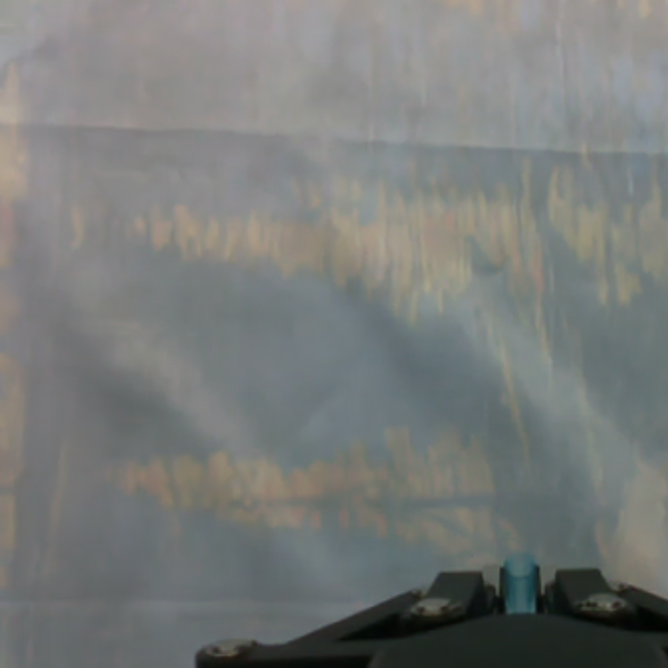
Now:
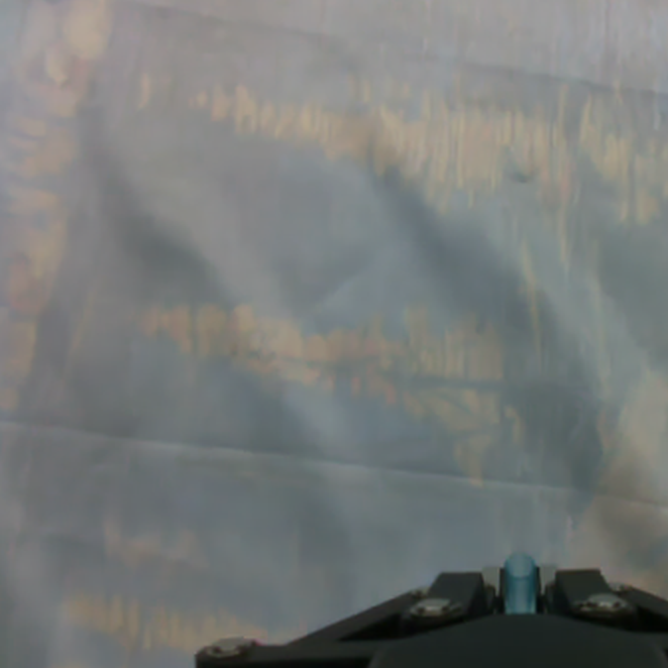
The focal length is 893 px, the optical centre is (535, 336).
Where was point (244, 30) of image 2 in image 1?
[171, 142]
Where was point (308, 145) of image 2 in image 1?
[259, 265]
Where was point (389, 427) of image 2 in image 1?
[384, 554]
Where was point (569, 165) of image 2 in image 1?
[540, 250]
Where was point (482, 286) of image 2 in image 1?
[462, 395]
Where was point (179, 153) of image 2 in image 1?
[125, 291]
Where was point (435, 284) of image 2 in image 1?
[412, 399]
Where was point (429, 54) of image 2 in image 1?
[375, 143]
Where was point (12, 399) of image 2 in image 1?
[4, 573]
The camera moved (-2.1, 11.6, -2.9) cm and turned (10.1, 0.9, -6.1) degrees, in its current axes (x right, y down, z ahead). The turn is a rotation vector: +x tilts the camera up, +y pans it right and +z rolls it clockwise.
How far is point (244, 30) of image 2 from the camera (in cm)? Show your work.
Match in image 1: (171, 142)
Lens distortion: small
Without the rotation = (171, 142) rotated by (-10.1, -0.9, 6.1) degrees = (178, 264)
Shift in y = 264 − 30 = 234 px
Pixels from centre = 264 − 336 = -72 px
Depth = (focal length × move down − pixels from centre × move ahead) / shift = (893 × 11.6 − (-72) × (-2.9)) / 234 = (10358.8 − 208.8) / 234 = 10150 / 234 = 43.4 cm
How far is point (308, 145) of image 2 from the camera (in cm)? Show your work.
Match in image 1: (259, 265)
Lens distortion: small
Without the rotation = (259, 265) rotated by (-10.1, -0.9, 6.1) degrees = (245, 393)
Shift in y = 393 − 145 = 248 px
Pixels from centre = 393 − 336 = 57 px
Depth = (focal length × move down − pixels from centre × move ahead) / shift = (893 × 11.6 − 57 × (-2.9)) / 248 = (10358.8 − (-165.3)) / 248 = 10524.1 / 248 = 42.4 cm
